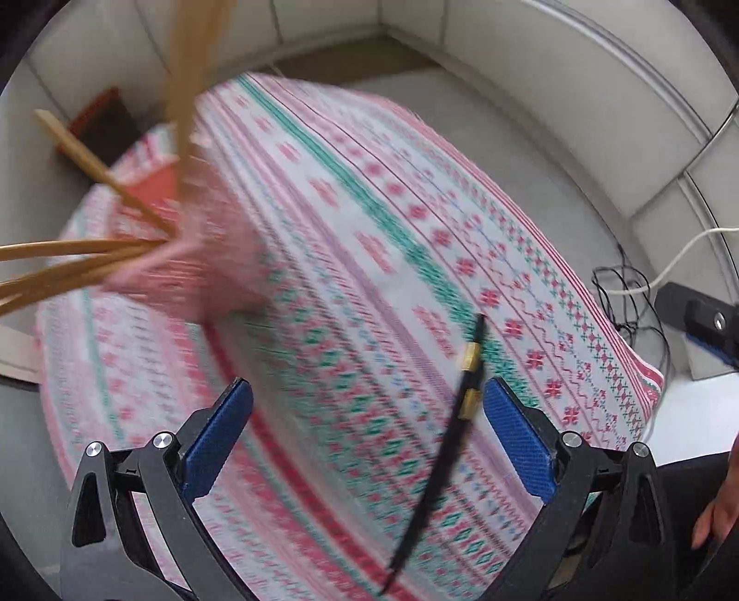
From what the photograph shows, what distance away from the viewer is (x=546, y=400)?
171 millimetres

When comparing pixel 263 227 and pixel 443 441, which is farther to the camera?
pixel 263 227

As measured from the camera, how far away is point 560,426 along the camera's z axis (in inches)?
6.45

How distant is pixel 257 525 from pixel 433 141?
0.36 meters

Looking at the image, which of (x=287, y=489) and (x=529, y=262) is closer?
(x=287, y=489)

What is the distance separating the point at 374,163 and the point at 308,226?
85mm

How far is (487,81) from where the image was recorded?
581 millimetres

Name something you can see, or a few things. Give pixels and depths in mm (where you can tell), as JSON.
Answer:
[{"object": "black chopstick", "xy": [462, 407], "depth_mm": 173}, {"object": "patterned tablecloth", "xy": [369, 259], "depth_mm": 204}, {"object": "blurred pink holder", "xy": [198, 259]}]

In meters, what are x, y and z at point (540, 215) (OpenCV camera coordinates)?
(0.373, -0.189, 0.522)

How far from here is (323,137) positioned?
0.25 meters

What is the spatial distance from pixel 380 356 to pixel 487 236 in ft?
0.41

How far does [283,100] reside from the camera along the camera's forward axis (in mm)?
272

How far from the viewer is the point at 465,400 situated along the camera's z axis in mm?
174

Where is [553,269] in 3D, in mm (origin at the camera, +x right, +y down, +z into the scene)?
(151, -27, 199)

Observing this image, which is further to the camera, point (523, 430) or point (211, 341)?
point (211, 341)

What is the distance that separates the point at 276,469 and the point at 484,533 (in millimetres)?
157

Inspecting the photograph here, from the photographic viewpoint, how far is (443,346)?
0.18 meters

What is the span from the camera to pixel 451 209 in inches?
8.51
